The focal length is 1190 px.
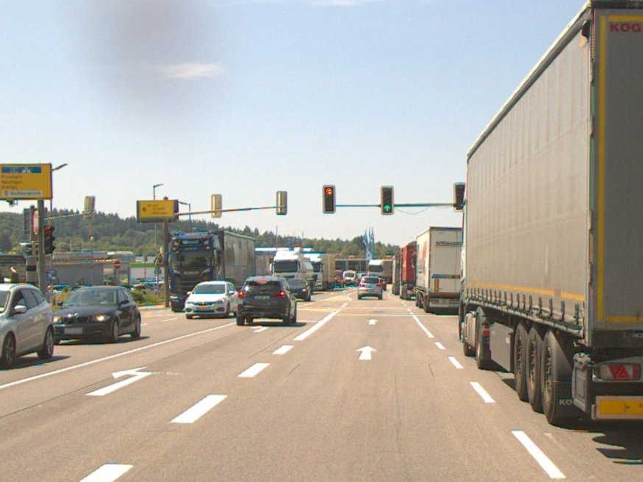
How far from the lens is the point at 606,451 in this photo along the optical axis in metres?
10.8

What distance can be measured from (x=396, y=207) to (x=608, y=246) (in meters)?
49.5

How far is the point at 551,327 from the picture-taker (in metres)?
14.1

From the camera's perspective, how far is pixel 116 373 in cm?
1911

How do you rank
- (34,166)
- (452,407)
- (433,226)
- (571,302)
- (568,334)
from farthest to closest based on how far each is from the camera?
(433,226), (34,166), (452,407), (568,334), (571,302)

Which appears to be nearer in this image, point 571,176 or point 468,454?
point 468,454

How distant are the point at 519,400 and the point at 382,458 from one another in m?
5.63

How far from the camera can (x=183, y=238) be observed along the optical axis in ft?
204

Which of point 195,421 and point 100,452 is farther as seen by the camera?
point 195,421

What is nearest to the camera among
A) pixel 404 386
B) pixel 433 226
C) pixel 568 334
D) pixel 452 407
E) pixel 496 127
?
pixel 568 334

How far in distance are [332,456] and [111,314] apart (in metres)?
20.8

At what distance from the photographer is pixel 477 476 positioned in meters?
9.54

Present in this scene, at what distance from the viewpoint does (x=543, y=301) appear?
13.7m

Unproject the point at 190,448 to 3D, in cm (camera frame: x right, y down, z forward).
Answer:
(-122, 184, 1112)

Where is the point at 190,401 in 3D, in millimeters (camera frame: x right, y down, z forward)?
(-1648, 1936, 15115)

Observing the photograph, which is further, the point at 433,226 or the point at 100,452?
the point at 433,226

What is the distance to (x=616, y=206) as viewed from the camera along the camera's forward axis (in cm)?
1008

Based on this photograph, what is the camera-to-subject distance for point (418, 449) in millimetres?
11188

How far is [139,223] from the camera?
71.1 meters

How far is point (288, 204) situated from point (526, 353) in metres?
55.4

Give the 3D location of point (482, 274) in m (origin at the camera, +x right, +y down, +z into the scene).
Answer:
(2.89, 0.57, 21.28)

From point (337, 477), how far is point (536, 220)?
5.84m

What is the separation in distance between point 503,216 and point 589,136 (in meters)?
7.41
